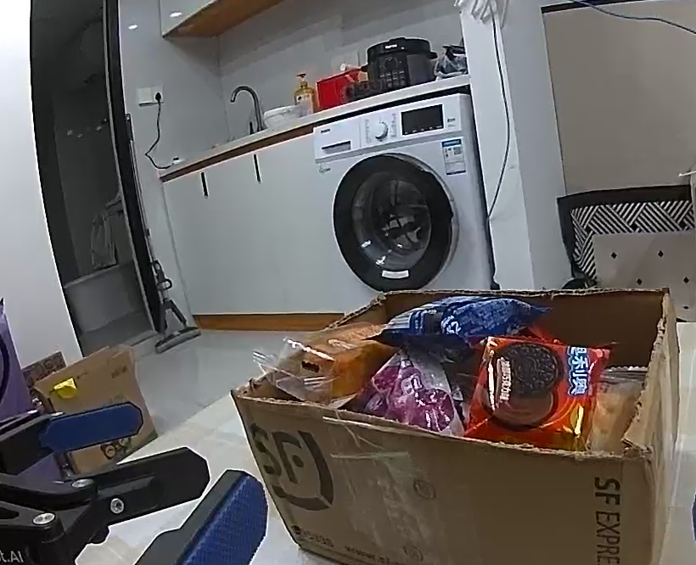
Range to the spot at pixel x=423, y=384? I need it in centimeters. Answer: 23.2
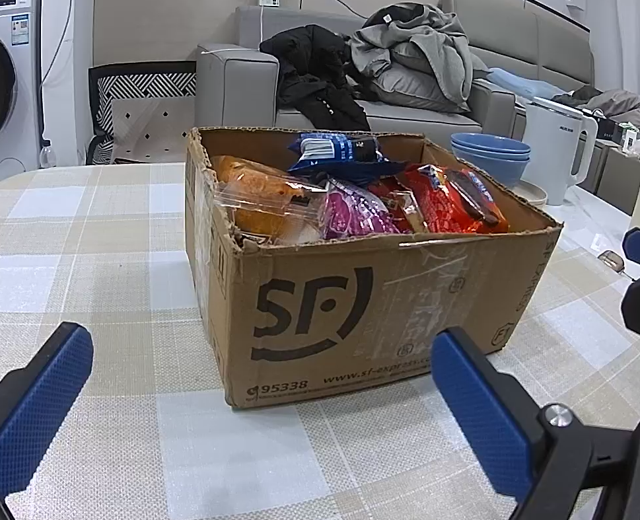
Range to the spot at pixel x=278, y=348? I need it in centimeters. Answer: 19.9
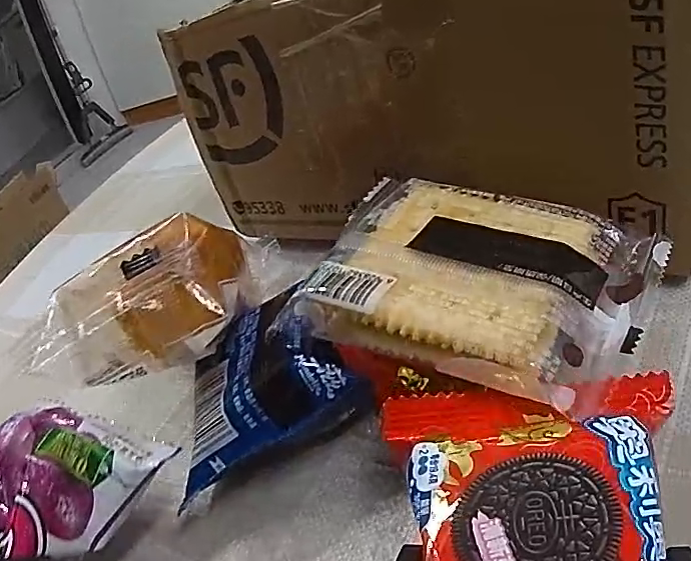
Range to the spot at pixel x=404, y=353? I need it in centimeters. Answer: 13.6
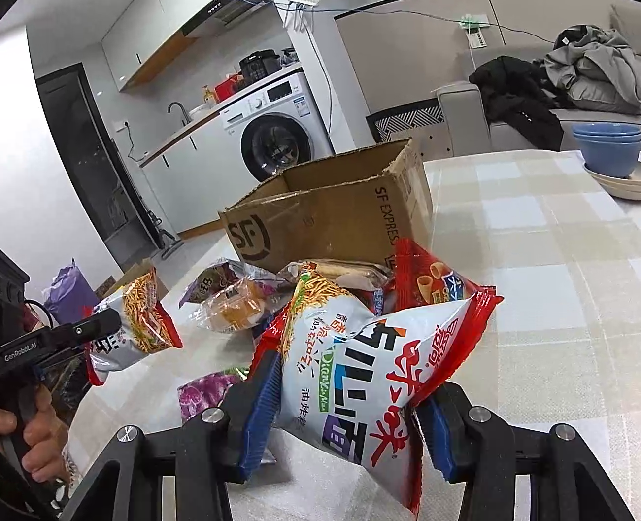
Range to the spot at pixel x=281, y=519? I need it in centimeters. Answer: 13.1
